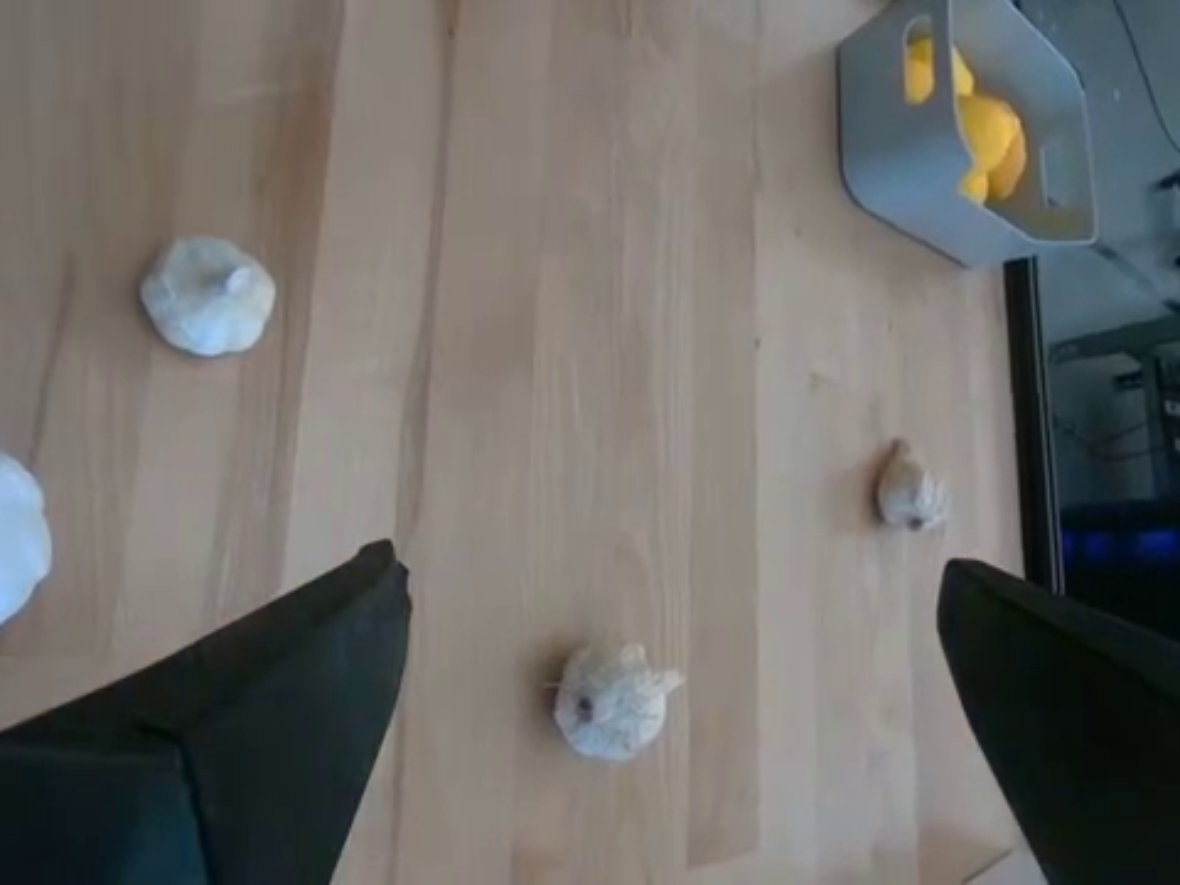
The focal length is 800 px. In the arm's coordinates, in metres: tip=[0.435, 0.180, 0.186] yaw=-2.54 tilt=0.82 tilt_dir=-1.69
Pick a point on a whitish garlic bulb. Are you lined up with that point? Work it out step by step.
Whitish garlic bulb: at (610, 711)
Where the gripper would land if it went straight down: (303, 607)
Error right in the picture ~ 0.105 m
Error up in the picture ~ -0.036 m
Picture right, in the arm's axes = (cos(yaw), sin(yaw)) = (cos(-2.54), sin(-2.54)) = (-0.824, -0.566)
Picture up, in the arm's axes = (-sin(yaw), cos(yaw)) = (0.566, -0.824)
Move = error right * picture right + error up * picture up = 0.105 * (-0.824, -0.566) + (-0.036) * (0.566, -0.824) = (-0.107, -0.030) m
Target = tip + move = (0.435, 0.180) + (-0.107, -0.030) = (0.328, 0.150) m
Distance to move = sqrt((-0.107)**2 + (-0.030)**2) = 0.111 m
Lined up (within 0.02 m)? 0.111 >= 0.02, so no
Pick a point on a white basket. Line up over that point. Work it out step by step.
White basket: at (905, 148)
Where the gripper would land if it went straight down: (303, 607)
Error right in the picture ~ 0.310 m
Error up in the picture ~ 0.272 m
Picture right, in the arm's axes = (cos(yaw), sin(yaw)) = (cos(-2.54), sin(-2.54)) = (-0.824, -0.566)
Picture up, in the arm's axes = (-sin(yaw), cos(yaw)) = (0.566, -0.824)
Move = error right * picture right + error up * picture up = 0.310 * (-0.824, -0.566) + 0.272 * (0.566, -0.824) = (-0.101, -0.400) m
Target = tip + move = (0.435, 0.180) + (-0.101, -0.400) = (0.334, -0.220) m
Distance to move = sqrt((-0.101)**2 + (-0.400)**2) = 0.413 m
Lined up before moving (within 0.02 m)? 0.413 >= 0.02, so no
